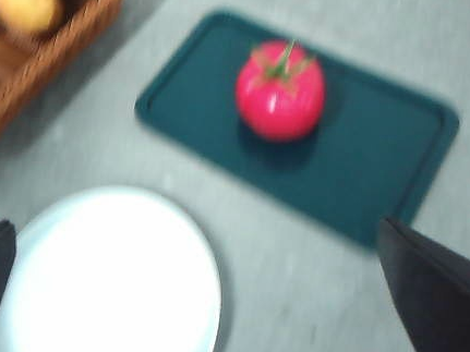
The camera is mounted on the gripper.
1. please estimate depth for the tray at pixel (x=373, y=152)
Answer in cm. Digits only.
43.4
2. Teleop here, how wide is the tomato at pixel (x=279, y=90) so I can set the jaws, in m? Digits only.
0.074
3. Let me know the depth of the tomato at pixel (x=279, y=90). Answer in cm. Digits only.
39.9
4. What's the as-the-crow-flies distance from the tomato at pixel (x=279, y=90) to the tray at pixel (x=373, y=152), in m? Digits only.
0.108
